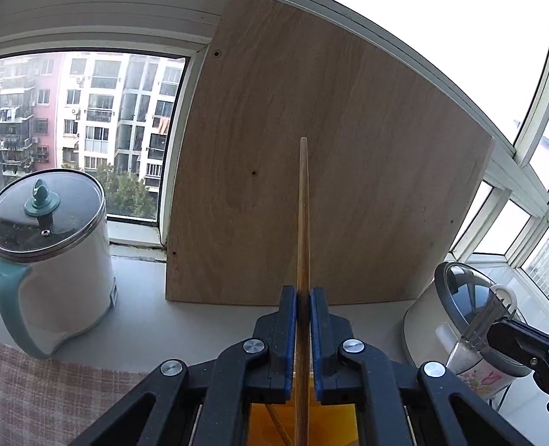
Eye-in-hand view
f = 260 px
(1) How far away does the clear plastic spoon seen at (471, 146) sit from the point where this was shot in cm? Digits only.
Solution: not visible
